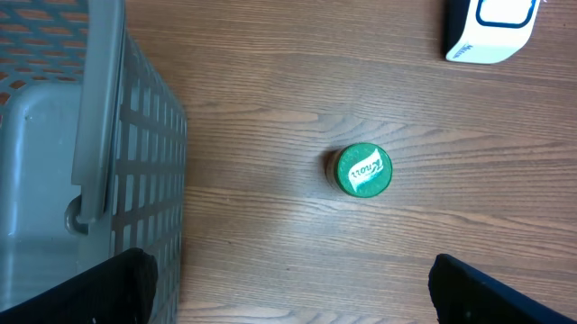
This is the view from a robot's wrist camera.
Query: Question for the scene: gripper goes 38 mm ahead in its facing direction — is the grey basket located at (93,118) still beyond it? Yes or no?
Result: Yes.
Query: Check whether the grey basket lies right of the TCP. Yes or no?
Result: No.
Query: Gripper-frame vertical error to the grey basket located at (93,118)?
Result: Up: 27 mm.
